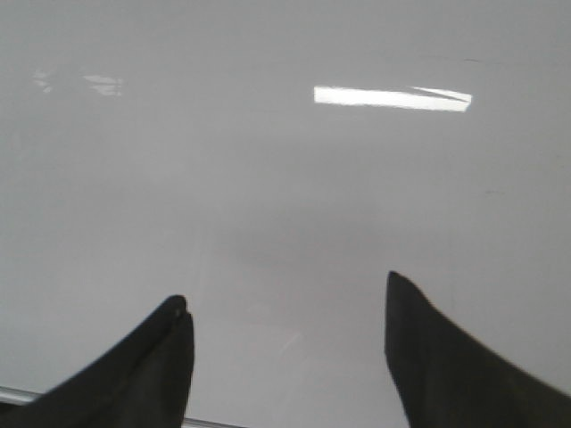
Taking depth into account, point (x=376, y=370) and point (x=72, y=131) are 344 millimeters apart.
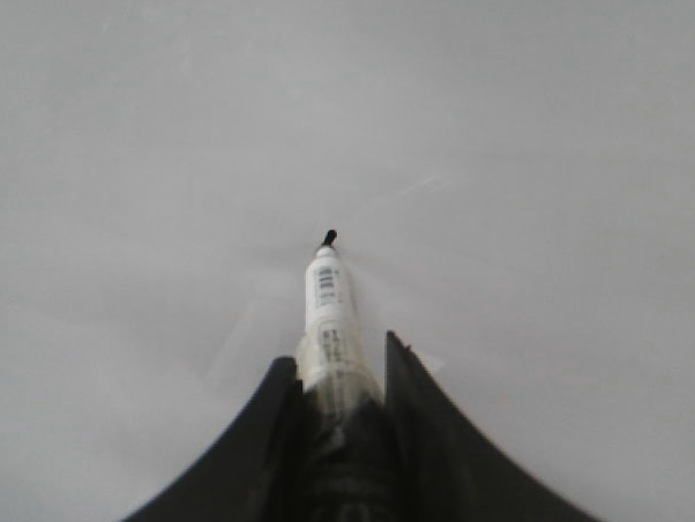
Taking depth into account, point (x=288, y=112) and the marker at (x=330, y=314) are 86 millimeters apart.
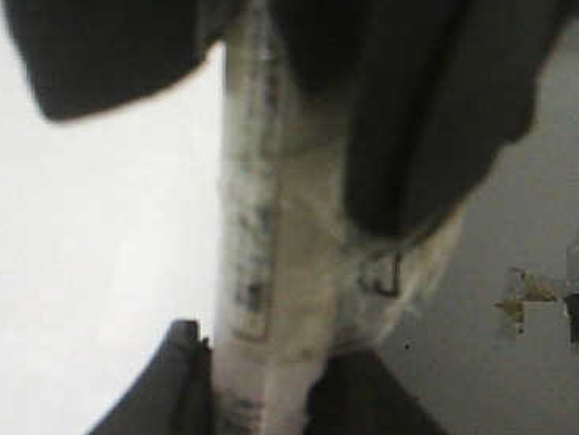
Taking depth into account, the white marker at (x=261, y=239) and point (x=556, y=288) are 1045 millimeters apart.
